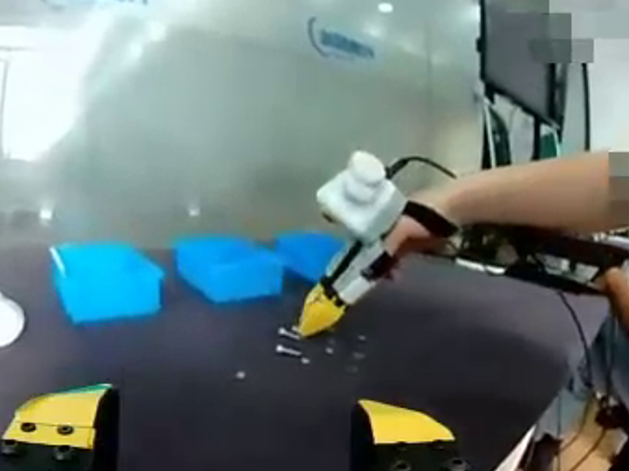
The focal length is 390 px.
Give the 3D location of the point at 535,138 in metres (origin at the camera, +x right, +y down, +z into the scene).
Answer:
(1.019, -0.425, 1.545)

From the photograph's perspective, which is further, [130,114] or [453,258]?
[453,258]

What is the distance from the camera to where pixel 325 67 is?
3.088 feet

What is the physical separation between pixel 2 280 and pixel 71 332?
22.3cm

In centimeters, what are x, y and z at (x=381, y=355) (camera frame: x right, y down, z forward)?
(7.7, 13.0, 41.7)

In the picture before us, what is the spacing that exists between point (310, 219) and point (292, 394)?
700 mm

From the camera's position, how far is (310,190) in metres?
0.982

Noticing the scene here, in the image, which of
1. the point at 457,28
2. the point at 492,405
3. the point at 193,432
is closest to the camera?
the point at 193,432

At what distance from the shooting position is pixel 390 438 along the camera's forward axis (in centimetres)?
8.6

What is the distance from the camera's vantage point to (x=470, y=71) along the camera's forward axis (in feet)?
4.564

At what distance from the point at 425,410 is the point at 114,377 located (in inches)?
10.75

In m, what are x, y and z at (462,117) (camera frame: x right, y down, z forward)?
(0.584, -0.441, 1.393)

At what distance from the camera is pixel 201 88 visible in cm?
75.4

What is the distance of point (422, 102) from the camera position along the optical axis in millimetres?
1211

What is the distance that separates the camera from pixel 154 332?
0.397 m

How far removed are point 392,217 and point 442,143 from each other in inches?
41.22

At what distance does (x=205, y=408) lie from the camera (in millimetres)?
279

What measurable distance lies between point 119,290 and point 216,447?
0.789 ft

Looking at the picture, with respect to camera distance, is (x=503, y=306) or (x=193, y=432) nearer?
(x=193, y=432)

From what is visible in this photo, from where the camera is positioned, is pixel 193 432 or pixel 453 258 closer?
pixel 193 432

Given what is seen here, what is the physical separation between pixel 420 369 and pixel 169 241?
583 mm

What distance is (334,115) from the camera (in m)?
0.986

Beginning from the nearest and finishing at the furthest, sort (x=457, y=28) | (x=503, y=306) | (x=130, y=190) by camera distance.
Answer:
1. (x=503, y=306)
2. (x=130, y=190)
3. (x=457, y=28)
